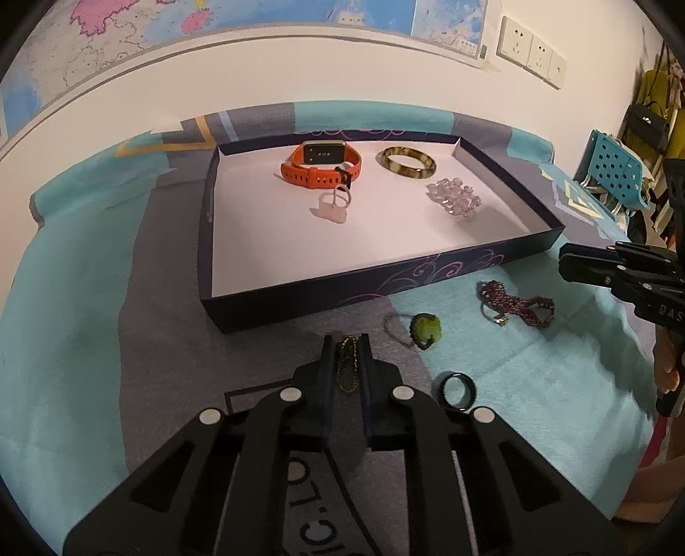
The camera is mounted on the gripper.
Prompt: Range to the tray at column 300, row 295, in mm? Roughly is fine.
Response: 126 mm.

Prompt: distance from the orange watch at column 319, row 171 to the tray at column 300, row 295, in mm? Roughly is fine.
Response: My estimate is 125 mm.

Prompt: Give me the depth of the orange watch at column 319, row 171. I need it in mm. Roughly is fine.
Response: 206 mm or so.

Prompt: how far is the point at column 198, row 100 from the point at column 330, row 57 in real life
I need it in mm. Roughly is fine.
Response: Best guess: 173 mm.

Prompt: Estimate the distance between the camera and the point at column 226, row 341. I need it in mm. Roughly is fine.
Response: Roughly 128 mm from the viewpoint.

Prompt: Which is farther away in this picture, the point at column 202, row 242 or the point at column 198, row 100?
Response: The point at column 198, row 100 is farther.

